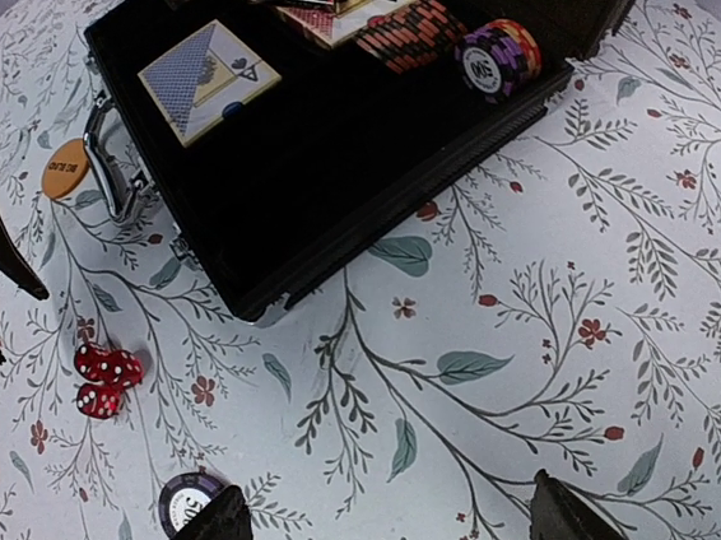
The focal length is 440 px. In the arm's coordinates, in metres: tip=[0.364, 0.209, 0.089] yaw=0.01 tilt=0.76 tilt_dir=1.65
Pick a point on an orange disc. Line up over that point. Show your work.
Orange disc: pixel (68, 167)
Spot straight below the gripper: (404, 471)
Gap right in the picture: about -0.225 m
Gap up in the picture: about 0.179 m
Picture right, in the arm's axes = (cos(yaw), sin(yaw)) = (cos(0.01), sin(0.01)) = (1.000, 0.010)
Picture up, in the arm's axes = (-sin(yaw), cos(yaw)) = (-0.010, 1.000)
Move = gap right * picture right + gap up * picture up = -0.225 * (1.000, 0.010) + 0.179 * (-0.010, 1.000) = (-0.227, 0.177) m
Target = tip + move = (0.364, 0.209) + (-0.227, 0.177) = (0.137, 0.386) m
Length of the move = sqrt((-0.227)^2 + 0.177^2) = 0.288 m
Already lined up (within 0.02 m)? 0.288 >= 0.02, so no
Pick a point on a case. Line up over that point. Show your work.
Case: pixel (328, 159)
Spot straight below the gripper: (404, 471)
Gap right in the picture: about -0.032 m
Gap up in the picture: about 0.144 m
Picture right, in the arm's axes = (cos(yaw), sin(yaw)) = (cos(0.01), sin(0.01)) = (1.000, 0.010)
Picture up, in the arm's axes = (-sin(yaw), cos(yaw)) = (-0.010, 1.000)
Move = gap right * picture right + gap up * picture up = -0.032 * (1.000, 0.010) + 0.144 * (-0.010, 1.000) = (-0.033, 0.144) m
Target = tip + move = (0.364, 0.209) + (-0.033, 0.144) = (0.331, 0.353) m
Length of the move = sqrt((-0.033)^2 + 0.144^2) = 0.148 m
Already lined up (within 0.02 m)? 0.148 >= 0.02, so no
